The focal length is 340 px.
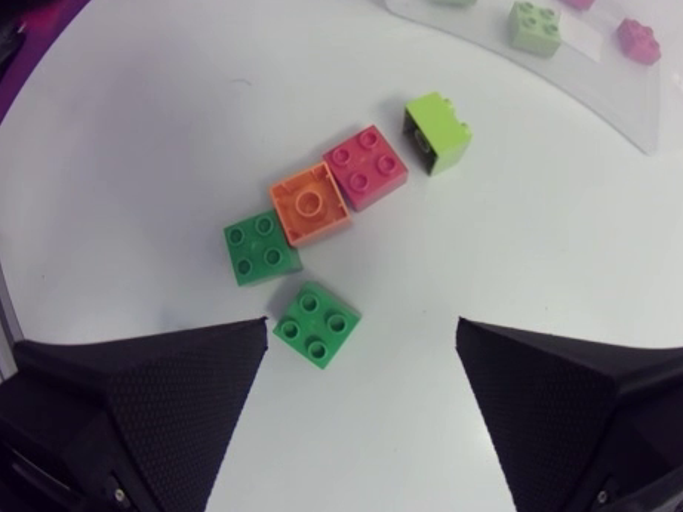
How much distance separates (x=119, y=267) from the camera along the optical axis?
7.75 inches

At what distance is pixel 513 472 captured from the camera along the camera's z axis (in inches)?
2.55

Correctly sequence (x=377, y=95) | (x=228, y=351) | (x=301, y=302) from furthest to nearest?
(x=377, y=95), (x=301, y=302), (x=228, y=351)

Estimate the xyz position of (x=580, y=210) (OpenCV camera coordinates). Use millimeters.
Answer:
(141, -26, 163)

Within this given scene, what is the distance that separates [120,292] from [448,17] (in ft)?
0.96

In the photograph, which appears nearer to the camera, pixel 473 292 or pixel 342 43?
pixel 473 292

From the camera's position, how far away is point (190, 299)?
0.19m

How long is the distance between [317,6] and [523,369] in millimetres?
250

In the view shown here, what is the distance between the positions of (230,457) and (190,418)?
0.15 metres

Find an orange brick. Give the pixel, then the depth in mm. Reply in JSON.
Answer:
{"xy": [308, 206], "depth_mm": 165}

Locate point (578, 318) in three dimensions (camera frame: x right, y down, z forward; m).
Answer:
(0.136, 0.039, 0.158)

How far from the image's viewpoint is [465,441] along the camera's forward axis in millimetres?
161

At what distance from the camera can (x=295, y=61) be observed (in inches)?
7.55

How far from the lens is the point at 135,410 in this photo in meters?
0.04

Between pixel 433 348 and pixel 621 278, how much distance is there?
129mm

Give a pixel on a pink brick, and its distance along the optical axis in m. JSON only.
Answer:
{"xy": [366, 167], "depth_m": 0.161}

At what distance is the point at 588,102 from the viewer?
164 mm

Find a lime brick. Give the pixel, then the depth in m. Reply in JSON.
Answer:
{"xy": [437, 132], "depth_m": 0.146}

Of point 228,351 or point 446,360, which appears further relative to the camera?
point 446,360

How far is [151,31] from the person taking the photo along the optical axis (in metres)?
0.21
